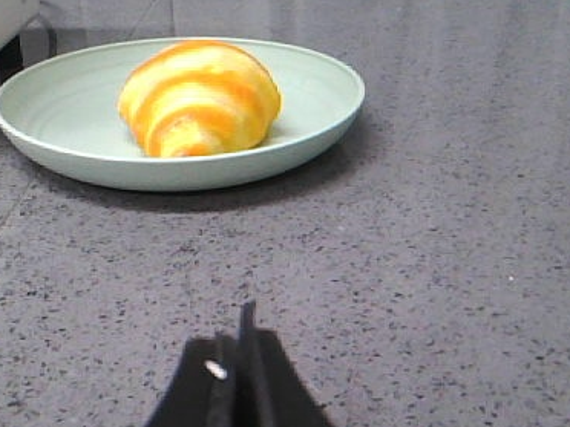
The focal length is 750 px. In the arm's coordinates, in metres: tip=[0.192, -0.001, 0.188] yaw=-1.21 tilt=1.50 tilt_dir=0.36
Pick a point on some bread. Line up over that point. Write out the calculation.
Bread: at (201, 98)
Spot straight below the gripper: below the image
Offset right in the image: about -0.014 m
Offset up in the image: about 0.248 m
Image right, in the arm's axes = (cos(yaw), sin(yaw)) = (cos(-1.21), sin(-1.21)) = (0.353, -0.936)
Image up, in the arm's axes = (-sin(yaw), cos(yaw)) = (0.936, 0.353)
Move = offset right * image right + offset up * image up = -0.014 * (0.353, -0.936) + 0.248 * (0.936, 0.353) = (0.227, 0.101) m
Goal = tip + move = (0.192, -0.001) + (0.227, 0.101) = (0.419, 0.100) m
Length of the move = sqrt(0.227^2 + 0.101^2) = 0.248 m
Lined up before the move (within 0.02 m)? 0.248 >= 0.02, so no
